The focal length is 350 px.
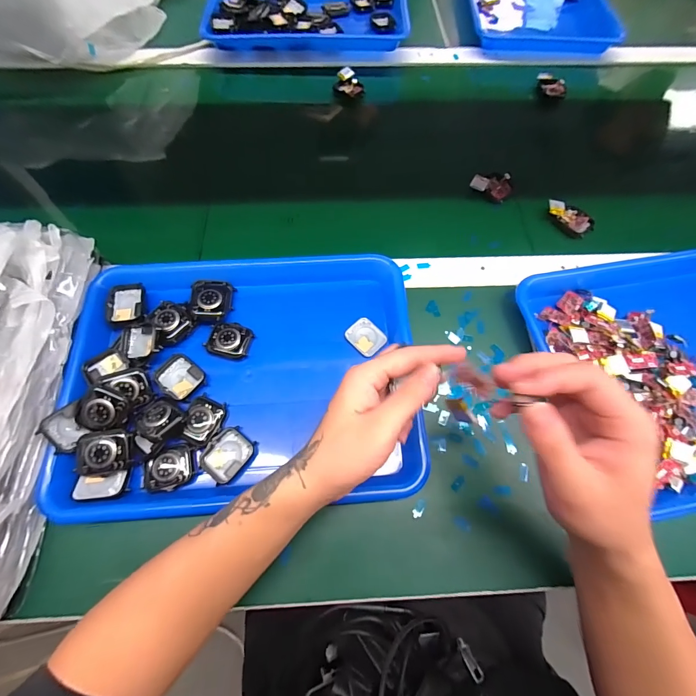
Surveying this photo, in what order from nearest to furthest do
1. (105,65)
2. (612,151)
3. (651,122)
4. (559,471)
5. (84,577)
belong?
(559,471) < (84,577) < (105,65) < (651,122) < (612,151)

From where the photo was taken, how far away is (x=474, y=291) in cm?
39.8

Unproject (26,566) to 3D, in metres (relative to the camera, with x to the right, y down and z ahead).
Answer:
(-0.263, 0.178, 0.283)

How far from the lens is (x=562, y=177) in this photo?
1333 millimetres

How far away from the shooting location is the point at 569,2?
0.66 metres

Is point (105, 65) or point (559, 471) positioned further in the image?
point (105, 65)

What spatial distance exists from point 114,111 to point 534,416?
0.77 meters

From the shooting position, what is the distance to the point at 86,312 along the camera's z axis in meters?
0.35

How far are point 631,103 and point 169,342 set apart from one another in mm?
1459

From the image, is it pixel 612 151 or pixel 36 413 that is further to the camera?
pixel 612 151

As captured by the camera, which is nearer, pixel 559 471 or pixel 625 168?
pixel 559 471

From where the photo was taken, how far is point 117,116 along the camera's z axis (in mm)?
594

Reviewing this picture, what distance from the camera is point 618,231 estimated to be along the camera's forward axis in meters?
1.28

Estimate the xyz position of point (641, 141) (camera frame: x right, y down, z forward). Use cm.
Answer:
(92.3, -65.2, 108.8)

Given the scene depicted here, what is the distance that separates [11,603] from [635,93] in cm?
163.8

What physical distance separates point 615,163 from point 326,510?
1.50m

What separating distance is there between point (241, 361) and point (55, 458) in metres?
0.17

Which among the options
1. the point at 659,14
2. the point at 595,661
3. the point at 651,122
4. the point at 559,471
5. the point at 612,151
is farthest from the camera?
the point at 612,151

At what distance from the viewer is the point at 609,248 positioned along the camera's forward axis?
132.3cm

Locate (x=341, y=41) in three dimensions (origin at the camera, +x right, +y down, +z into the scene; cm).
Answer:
(-1.0, -49.0, 55.3)

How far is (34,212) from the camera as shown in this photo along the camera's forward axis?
70.4 cm

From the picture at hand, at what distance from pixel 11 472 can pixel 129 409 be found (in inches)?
3.60

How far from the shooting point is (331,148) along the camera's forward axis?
1.05 metres
